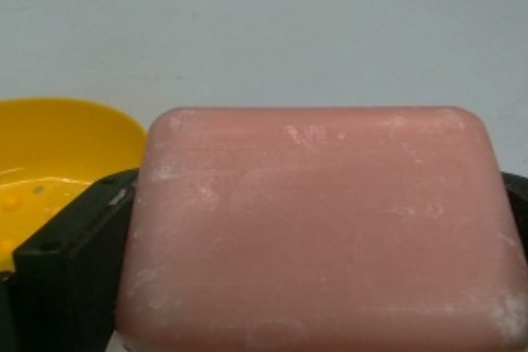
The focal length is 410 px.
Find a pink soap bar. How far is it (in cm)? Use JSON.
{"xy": [324, 250], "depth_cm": 6.5}
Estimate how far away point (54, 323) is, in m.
0.062
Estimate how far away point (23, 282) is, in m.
0.060
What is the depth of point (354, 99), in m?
0.254
